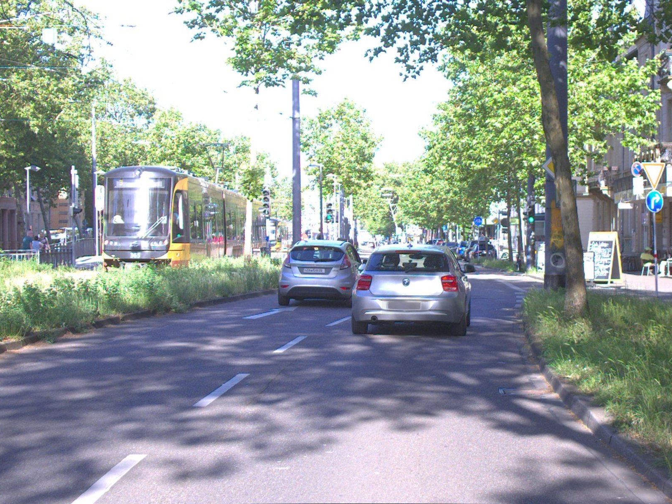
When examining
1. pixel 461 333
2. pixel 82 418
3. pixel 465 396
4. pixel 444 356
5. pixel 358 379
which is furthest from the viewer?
pixel 461 333

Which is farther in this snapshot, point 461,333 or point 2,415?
point 461,333

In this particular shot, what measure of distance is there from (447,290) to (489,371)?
4.65m

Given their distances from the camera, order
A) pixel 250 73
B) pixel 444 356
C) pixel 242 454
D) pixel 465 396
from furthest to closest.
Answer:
pixel 250 73, pixel 444 356, pixel 465 396, pixel 242 454

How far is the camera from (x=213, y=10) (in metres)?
40.6

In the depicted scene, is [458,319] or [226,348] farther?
[458,319]

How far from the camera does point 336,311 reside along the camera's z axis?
29.0 meters

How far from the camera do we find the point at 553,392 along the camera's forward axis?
14.5 metres

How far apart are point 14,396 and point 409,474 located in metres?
5.49

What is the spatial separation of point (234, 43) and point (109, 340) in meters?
21.8

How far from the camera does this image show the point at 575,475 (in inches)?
367

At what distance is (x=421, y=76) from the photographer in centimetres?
2623

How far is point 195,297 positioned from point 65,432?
55.8ft

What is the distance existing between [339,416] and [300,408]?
27.5 inches

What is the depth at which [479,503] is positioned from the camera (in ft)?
27.4

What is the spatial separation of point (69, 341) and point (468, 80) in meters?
44.0

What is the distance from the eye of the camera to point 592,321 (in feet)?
67.7

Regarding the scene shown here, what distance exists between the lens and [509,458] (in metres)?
10.1

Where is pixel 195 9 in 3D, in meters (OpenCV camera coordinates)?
(-3.97, -6.79, 40.68)

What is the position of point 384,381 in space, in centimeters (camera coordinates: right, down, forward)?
(52, 138, 1535)

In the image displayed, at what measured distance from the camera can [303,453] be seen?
33.5 ft

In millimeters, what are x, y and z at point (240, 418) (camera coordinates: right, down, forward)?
(-820, 1406, 12288)
